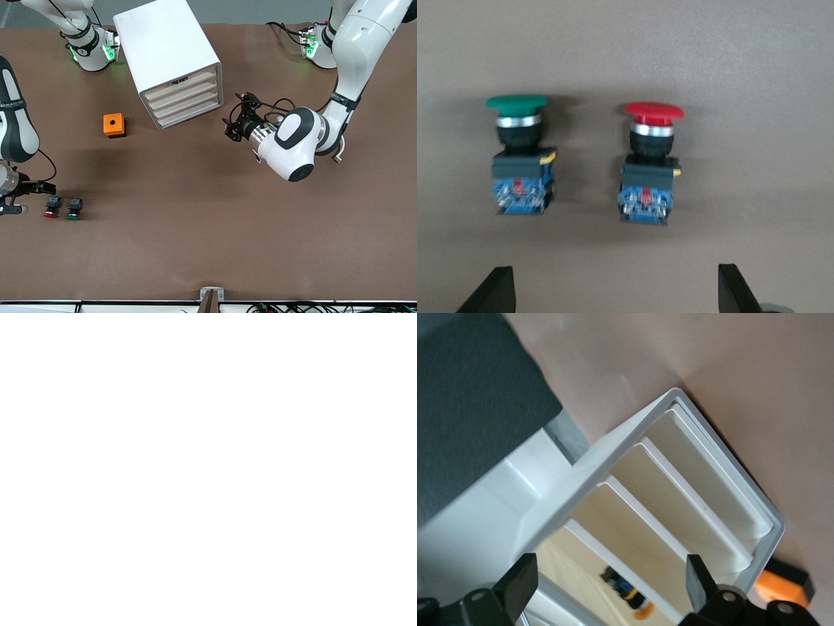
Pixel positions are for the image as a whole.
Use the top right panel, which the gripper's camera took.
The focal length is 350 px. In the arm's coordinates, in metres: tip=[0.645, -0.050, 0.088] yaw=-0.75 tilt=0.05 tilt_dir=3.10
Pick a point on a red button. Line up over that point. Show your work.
Red button: pixel (651, 164)
Where the gripper would land: (625, 219)
Gap right in the image ~ 0.018 m
Gap up in the image ~ 0.037 m
Image right, in the arm's axes = (cos(yaw), sin(yaw)) = (cos(-0.75), sin(-0.75)) = (0.732, -0.682)
Image up, in the arm's axes = (-sin(yaw), cos(yaw)) = (0.682, 0.732)
Move = gap right * image right + gap up * image up = 0.018 * (0.732, -0.682) + 0.037 * (0.682, 0.732) = (0.038, 0.015) m
New position = tip + move = (0.645, -0.050) + (0.038, 0.015) = (0.683, -0.035) m
Length of the move = sqrt(0.038**2 + 0.015**2) = 0.041 m
Already lined up (within 0.02 m)? 0.041 >= 0.02, so no
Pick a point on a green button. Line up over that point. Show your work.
Green button: pixel (520, 154)
Where the gripper would land: (625, 219)
Gap right in the image ~ -0.070 m
Gap up in the image ~ 0.044 m
Image right, in the arm's axes = (cos(yaw), sin(yaw)) = (cos(-0.75), sin(-0.75)) = (0.732, -0.682)
Image up, in the arm's axes = (-sin(yaw), cos(yaw)) = (0.682, 0.732)
Move = gap right * image right + gap up * image up = -0.070 * (0.732, -0.682) + 0.044 * (0.682, 0.732) = (-0.021, 0.080) m
New position = tip + move = (0.645, -0.050) + (-0.021, 0.080) = (0.624, 0.030) m
Length of the move = sqrt((-0.021)**2 + 0.080**2) = 0.083 m
Already lined up (within 0.02 m)? 0.083 >= 0.02, so no
